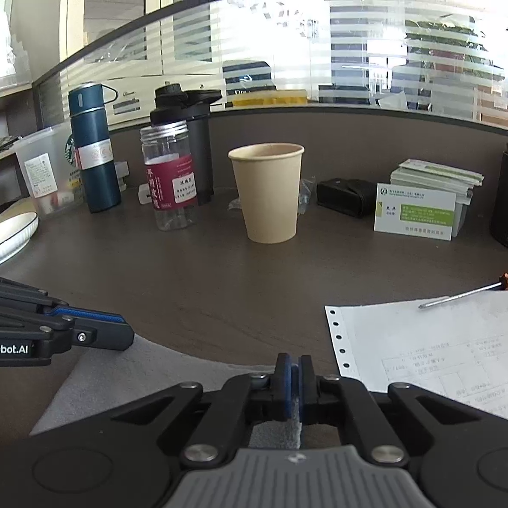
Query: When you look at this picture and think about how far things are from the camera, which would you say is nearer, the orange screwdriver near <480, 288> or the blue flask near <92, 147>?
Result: The orange screwdriver
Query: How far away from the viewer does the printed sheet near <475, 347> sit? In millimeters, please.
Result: 192 millimeters
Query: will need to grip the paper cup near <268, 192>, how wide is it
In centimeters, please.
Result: 6.4 centimeters
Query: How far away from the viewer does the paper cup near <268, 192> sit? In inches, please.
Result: 11.8 inches
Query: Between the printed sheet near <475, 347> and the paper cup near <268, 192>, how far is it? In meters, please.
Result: 0.227 meters
